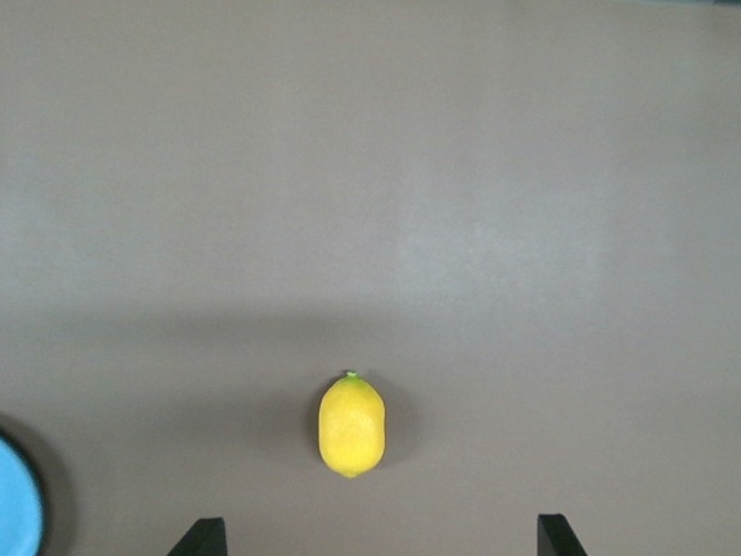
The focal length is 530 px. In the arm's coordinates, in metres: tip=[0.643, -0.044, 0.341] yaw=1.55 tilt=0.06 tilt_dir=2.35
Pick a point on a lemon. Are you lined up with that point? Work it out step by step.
Lemon: at (352, 406)
Going straight down, the gripper lands at: (387, 369)
Error right in the image ~ -0.030 m
Error up in the image ~ -0.023 m
Image right, in the arm's axes = (cos(yaw), sin(yaw)) = (cos(1.55), sin(1.55)) = (0.021, 1.000)
Image up, in the arm's axes = (-sin(yaw), cos(yaw)) = (-1.000, 0.021)
Move = error right * image right + error up * image up = -0.030 * (0.021, 1.000) + (-0.023) * (-1.000, 0.021) = (0.022, -0.030) m
Goal = tip + move = (0.643, -0.044) + (0.022, -0.030) = (0.665, -0.074) m
Length of the move = sqrt(0.022**2 + (-0.030)**2) = 0.037 m
Lined up (within 0.02 m)? 0.037 >= 0.02, so no
